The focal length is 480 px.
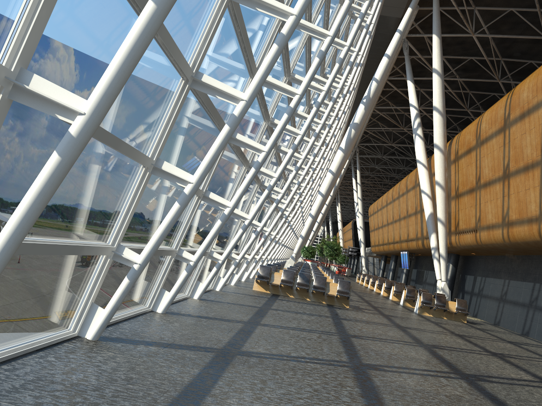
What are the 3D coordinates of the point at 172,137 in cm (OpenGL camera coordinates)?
(-124, 82, -618)

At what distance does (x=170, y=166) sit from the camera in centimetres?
573

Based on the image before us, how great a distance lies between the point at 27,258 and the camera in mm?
4098

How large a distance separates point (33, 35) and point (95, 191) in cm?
197

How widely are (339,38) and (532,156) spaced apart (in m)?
7.28

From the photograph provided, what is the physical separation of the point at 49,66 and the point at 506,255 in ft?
68.8

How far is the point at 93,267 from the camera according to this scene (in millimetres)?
5450

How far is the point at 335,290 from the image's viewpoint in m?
15.9

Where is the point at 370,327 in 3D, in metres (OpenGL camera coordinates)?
(2.43, -3.04, -11.52)

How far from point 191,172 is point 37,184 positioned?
4.62 meters

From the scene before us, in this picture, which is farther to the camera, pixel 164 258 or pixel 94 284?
pixel 164 258

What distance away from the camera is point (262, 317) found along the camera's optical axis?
32.2 feet

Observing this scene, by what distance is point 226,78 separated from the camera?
287 inches

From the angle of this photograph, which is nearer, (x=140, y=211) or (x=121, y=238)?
(x=121, y=238)

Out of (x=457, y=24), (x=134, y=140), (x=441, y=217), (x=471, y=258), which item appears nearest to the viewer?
(x=134, y=140)

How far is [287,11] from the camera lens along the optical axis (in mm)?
5753

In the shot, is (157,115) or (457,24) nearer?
(157,115)

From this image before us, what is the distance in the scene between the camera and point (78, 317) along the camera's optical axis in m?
5.60

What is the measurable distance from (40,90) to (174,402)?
8.55 feet

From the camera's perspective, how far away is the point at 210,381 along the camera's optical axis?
471 cm

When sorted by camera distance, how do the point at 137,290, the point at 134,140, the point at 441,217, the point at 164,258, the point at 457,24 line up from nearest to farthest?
the point at 134,140
the point at 137,290
the point at 164,258
the point at 441,217
the point at 457,24

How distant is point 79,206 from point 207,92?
2072 mm

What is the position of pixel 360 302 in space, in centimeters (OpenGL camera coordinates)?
(357, -397, -1887)
